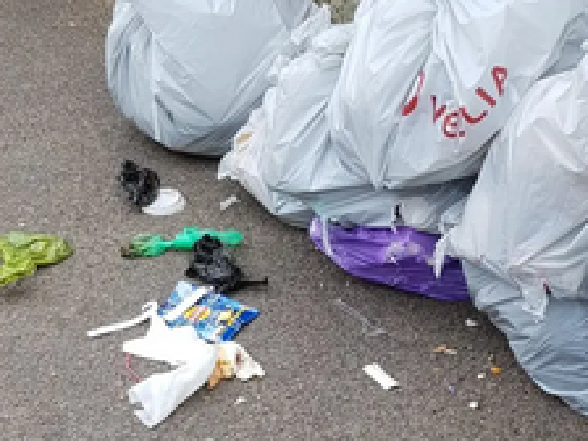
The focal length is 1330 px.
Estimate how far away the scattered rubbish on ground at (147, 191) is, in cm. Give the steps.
Edges: (121, 162), (181, 211)
Real size ≈ 22.2 cm
Size in pixels = sqrt((181 - 121)^2 + (211 - 162)^2) = 77 px
Distance = focal length * real size / size in pixels = 1330 * 22.2 / 77 = 383.5 cm
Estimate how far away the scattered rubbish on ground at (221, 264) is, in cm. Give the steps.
Edges: (203, 235), (265, 286)
Real size ≈ 20.7 cm
Size in pixels = sqrt((265 - 203)^2 + (286 - 235)^2) = 80 px
Distance = focal length * real size / size in pixels = 1330 * 20.7 / 80 = 344.1 cm
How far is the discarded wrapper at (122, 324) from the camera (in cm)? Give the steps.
Edges: (87, 337), (158, 304)
Real size ≈ 19.2 cm
Size in pixels = sqrt((158 - 87)^2 + (337 - 304)^2) = 78 px
Distance = focal length * real size / size in pixels = 1330 * 19.2 / 78 = 327.4 cm
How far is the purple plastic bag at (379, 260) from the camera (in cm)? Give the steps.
Edges: (310, 235), (464, 274)
Real size ≈ 39.0 cm
Size in pixels = sqrt((464 - 310)^2 + (274 - 235)^2) = 159 px
Distance = focal length * real size / size in pixels = 1330 * 39.0 / 159 = 326.2 cm
